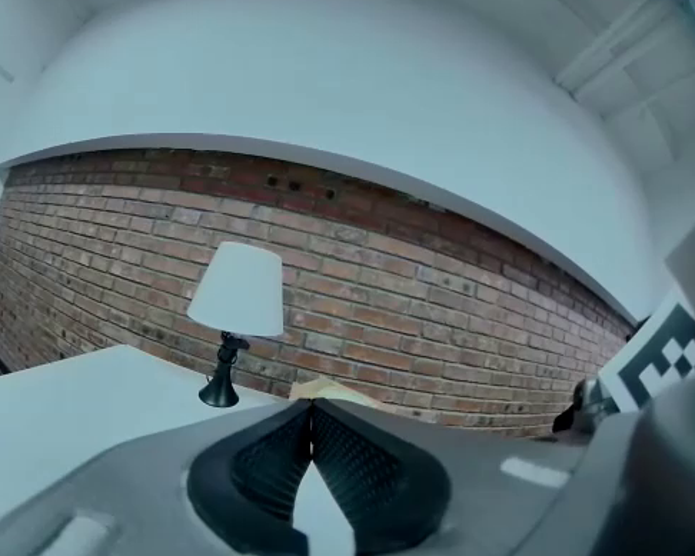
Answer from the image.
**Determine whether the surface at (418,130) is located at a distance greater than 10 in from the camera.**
yes

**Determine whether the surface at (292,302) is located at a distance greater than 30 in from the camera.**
no

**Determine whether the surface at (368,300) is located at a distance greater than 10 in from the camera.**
yes

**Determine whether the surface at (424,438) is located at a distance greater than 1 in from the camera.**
yes

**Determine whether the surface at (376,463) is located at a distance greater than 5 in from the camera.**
no

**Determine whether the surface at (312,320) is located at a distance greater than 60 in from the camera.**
no

